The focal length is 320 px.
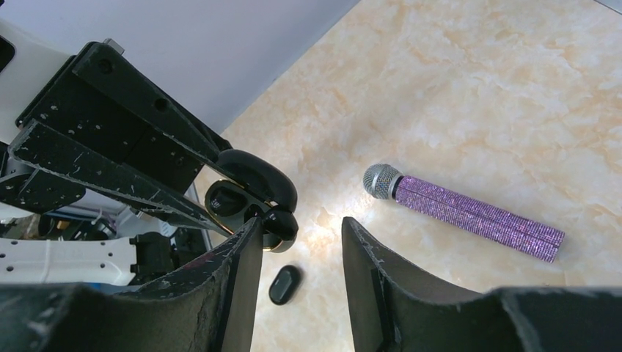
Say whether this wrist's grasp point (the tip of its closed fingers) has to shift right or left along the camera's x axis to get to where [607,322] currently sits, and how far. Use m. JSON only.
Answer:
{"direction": "right", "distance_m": 0.034}

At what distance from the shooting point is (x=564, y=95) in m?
0.385

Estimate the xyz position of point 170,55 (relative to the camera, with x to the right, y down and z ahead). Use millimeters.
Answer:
(-270, -236, 604)

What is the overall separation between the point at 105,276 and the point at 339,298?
351 millimetres

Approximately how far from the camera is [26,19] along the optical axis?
0.478 meters

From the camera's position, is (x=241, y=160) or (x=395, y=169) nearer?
(x=241, y=160)

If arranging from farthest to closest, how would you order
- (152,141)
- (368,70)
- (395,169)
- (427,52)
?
(368,70) > (427,52) > (395,169) > (152,141)

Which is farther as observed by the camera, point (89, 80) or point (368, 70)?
point (368, 70)

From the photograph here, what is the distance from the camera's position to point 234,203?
16.5 centimetres

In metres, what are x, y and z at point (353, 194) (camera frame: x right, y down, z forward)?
(0.067, 0.026, 0.501)

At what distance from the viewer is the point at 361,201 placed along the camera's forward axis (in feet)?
1.611

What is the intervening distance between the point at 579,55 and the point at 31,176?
0.594 meters

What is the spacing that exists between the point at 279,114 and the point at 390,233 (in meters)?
0.332

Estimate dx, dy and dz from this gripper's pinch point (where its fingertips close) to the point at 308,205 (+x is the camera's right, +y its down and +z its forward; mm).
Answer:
(-1, 26, 392)

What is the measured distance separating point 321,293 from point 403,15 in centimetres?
48.6

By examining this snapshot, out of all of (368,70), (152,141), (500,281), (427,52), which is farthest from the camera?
(368,70)

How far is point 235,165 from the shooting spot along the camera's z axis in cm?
16.5

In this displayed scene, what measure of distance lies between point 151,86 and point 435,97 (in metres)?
0.411

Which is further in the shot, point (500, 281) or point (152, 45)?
point (152, 45)

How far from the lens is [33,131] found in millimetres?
153

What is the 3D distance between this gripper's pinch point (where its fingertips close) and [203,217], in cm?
6.3

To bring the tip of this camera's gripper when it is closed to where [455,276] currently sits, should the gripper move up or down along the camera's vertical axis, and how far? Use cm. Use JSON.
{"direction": "down", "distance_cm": 10.3}

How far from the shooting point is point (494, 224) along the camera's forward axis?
1.166 feet

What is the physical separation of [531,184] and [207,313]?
42.7 cm

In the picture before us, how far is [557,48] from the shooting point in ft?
1.325

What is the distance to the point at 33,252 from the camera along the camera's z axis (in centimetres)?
41.5

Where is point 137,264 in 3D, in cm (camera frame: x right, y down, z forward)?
(-27.7, 13.7, 50.1)
